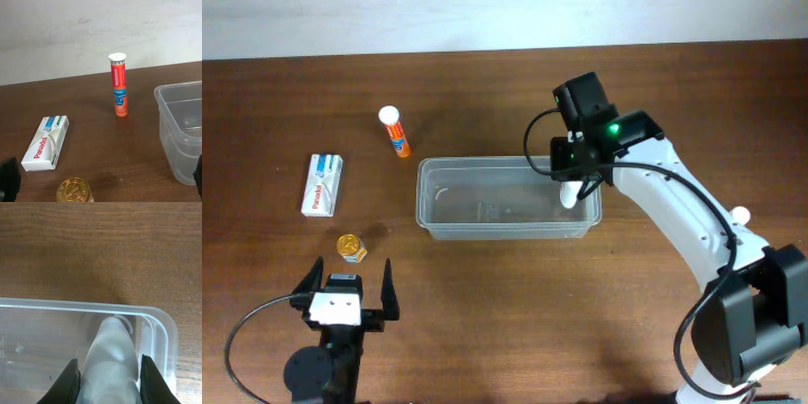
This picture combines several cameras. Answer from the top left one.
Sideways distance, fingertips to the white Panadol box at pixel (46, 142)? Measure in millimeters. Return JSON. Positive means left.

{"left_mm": 111}

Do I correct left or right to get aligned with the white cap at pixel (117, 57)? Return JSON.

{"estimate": "right"}

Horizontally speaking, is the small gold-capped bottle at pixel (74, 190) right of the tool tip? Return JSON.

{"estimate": false}

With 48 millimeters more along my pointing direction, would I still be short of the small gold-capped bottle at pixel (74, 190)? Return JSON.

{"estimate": true}

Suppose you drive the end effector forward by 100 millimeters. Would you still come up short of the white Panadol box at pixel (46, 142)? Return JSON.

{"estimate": true}

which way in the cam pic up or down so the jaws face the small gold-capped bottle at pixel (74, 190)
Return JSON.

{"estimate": "down"}

